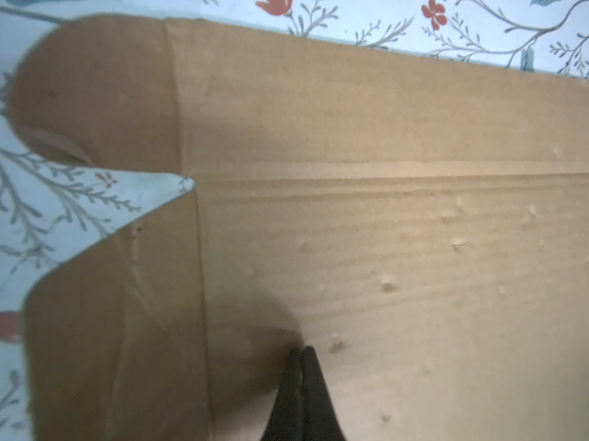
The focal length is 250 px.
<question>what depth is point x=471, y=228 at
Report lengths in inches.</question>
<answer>4.9 inches</answer>
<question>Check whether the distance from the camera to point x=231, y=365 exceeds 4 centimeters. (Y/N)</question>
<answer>Y</answer>
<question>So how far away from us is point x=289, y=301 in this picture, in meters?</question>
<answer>0.100 meters</answer>
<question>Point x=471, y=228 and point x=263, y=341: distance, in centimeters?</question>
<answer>11.5 centimeters</answer>
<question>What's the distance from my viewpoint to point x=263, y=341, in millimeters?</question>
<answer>97 millimeters</answer>
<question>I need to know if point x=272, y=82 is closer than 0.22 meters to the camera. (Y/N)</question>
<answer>Y</answer>
